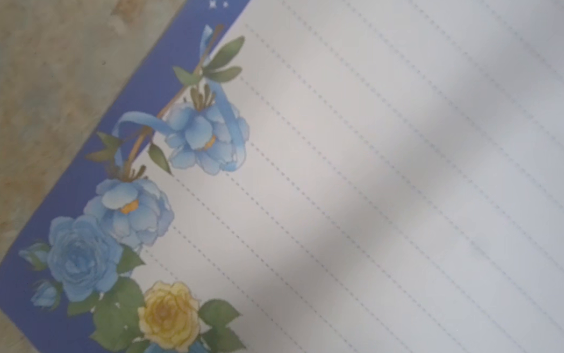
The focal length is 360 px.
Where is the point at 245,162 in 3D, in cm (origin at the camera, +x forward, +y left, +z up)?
(9.0, 1.0, 0.3)

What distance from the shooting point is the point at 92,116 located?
0.286 ft

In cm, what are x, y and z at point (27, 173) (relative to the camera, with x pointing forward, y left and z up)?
(8.7, 6.8, 0.1)

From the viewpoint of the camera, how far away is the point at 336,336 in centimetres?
9.3

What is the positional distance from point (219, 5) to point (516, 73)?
0.069 meters

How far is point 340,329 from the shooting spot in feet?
0.305

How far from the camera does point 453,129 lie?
9.2 centimetres

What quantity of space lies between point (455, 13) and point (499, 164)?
0.034 m

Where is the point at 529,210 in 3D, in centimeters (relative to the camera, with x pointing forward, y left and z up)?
(9.4, -5.6, -0.8)

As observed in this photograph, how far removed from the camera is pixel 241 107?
89 mm

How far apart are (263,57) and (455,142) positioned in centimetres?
4.8

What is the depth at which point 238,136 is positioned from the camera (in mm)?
90

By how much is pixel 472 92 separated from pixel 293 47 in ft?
0.137

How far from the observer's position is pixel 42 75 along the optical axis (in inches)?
3.39

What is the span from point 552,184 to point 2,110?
136mm

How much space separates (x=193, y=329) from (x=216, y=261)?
19 millimetres

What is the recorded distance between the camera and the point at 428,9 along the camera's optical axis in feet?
0.298

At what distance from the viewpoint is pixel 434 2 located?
0.091 m
